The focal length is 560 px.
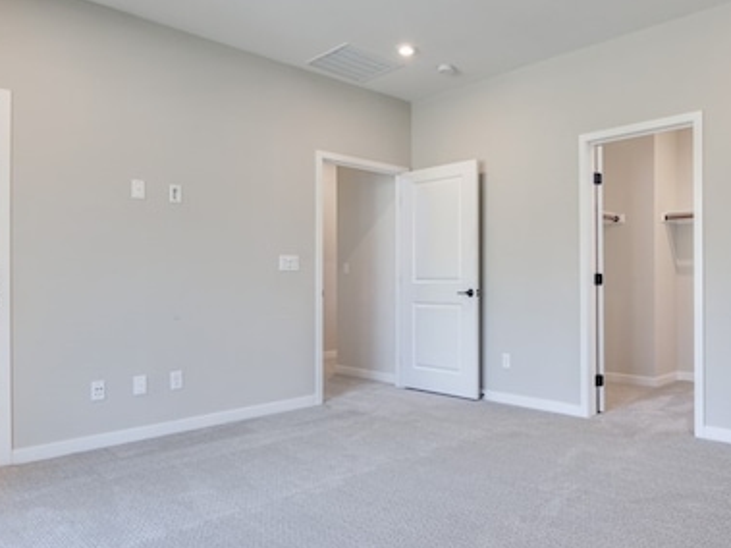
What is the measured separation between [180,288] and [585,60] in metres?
3.31

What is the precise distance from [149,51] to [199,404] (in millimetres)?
2389

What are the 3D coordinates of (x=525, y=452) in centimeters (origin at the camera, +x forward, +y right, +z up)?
(323, 95, -105)

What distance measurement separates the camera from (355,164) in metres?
5.01

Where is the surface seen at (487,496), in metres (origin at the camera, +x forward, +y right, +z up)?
(2.60, 0.58, -1.04)

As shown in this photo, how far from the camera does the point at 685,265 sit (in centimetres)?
536

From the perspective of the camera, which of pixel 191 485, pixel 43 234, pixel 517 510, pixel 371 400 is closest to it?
pixel 517 510

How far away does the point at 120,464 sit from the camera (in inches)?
132

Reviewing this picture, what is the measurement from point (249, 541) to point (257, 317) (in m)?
2.23

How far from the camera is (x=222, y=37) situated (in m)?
4.09

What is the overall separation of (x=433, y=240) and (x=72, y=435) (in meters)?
3.02

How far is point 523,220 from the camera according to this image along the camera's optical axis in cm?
442

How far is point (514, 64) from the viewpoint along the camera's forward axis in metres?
4.34

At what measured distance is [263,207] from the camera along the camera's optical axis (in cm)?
439

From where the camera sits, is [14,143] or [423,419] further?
[423,419]

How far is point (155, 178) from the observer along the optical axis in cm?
389

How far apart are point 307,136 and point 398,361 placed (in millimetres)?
2217

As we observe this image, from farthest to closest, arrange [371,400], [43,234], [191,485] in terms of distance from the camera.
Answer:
1. [371,400]
2. [43,234]
3. [191,485]

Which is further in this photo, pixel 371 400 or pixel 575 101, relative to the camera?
pixel 371 400

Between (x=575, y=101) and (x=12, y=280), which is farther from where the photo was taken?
(x=575, y=101)

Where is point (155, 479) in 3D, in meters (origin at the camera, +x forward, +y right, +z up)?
(3.06, -1.06, -1.05)

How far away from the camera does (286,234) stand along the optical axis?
4.51m

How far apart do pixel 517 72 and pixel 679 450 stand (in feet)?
10.0
